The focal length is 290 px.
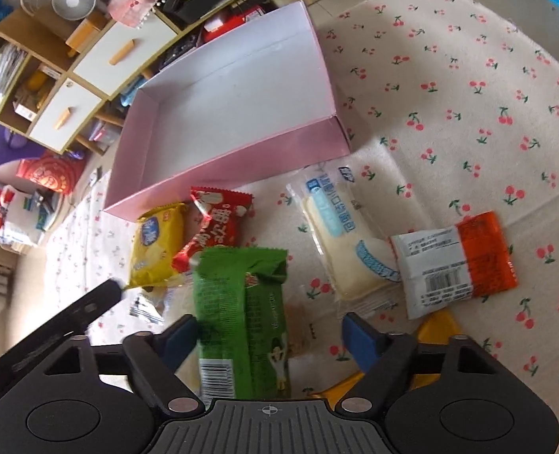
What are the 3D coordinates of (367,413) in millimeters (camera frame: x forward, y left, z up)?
(52, -19, -39)

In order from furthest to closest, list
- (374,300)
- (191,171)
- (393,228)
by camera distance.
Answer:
(191,171), (393,228), (374,300)

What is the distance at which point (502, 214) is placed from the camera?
0.150m

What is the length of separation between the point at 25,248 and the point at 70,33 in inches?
60.15

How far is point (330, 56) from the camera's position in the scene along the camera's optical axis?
10.32 inches

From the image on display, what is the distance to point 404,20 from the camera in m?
0.233

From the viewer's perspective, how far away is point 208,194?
0.769ft

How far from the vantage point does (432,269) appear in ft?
0.489

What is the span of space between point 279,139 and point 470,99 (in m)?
0.157

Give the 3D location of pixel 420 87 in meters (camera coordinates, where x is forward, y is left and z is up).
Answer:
(0.206, -0.117, 0.117)

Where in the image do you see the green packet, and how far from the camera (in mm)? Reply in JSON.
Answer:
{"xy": [242, 311], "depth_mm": 142}

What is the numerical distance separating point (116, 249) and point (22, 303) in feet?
6.616

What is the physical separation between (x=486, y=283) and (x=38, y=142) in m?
1.475

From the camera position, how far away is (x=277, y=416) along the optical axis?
2.02 inches

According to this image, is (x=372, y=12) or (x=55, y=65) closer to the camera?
(x=372, y=12)

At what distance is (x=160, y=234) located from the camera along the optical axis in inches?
9.76

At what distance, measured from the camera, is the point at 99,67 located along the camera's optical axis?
0.798 meters

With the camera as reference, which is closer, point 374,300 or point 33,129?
point 374,300
